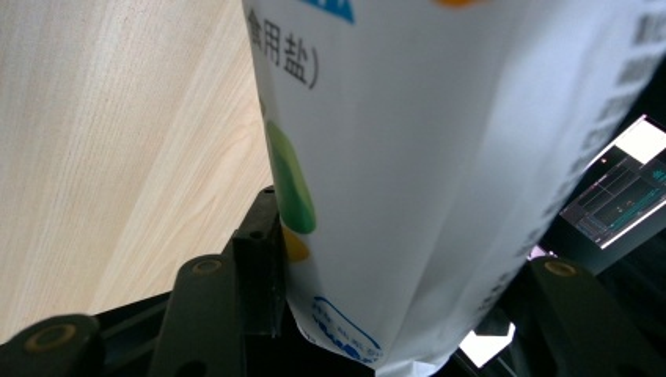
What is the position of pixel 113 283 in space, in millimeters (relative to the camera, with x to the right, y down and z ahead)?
(-189, 83, 293)

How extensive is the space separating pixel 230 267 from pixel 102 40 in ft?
0.490

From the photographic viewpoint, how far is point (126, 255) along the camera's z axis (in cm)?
27.8

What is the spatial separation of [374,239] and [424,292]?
0.016 m

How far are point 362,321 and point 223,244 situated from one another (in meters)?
0.323

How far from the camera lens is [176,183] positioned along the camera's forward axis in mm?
257

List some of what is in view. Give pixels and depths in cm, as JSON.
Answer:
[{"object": "bag", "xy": [440, 157], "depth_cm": 4.9}]

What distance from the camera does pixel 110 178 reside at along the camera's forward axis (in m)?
0.215

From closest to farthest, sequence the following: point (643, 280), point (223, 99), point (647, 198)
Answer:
point (223, 99) → point (647, 198) → point (643, 280)

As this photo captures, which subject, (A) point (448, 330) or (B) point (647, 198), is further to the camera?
(B) point (647, 198)

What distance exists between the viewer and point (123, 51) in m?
0.167

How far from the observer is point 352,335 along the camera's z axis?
0.259ft

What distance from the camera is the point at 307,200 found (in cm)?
6.6

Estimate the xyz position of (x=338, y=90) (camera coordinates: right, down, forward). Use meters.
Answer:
(0.001, -0.014, 0.050)

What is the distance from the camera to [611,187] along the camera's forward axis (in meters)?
0.787

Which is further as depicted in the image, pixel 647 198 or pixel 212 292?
pixel 647 198

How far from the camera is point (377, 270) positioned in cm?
6.6

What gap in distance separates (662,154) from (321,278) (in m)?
0.935
